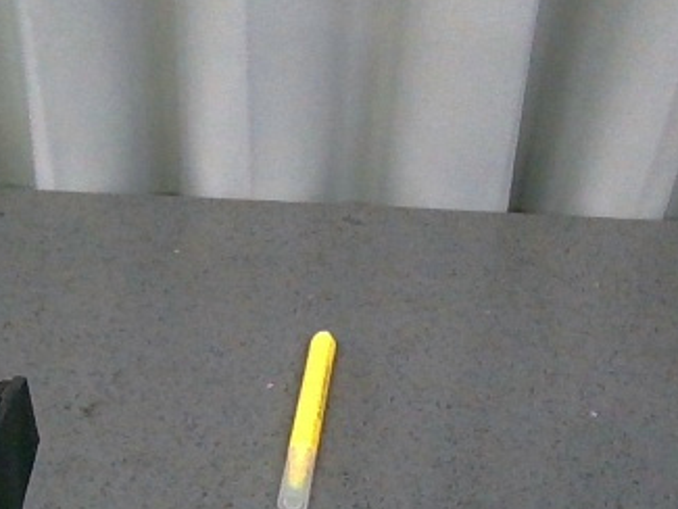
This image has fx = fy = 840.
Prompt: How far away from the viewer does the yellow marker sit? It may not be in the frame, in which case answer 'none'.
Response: About 45.8 centimetres

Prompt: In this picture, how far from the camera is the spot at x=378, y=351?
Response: About 52.6 centimetres

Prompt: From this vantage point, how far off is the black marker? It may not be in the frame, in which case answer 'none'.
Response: none

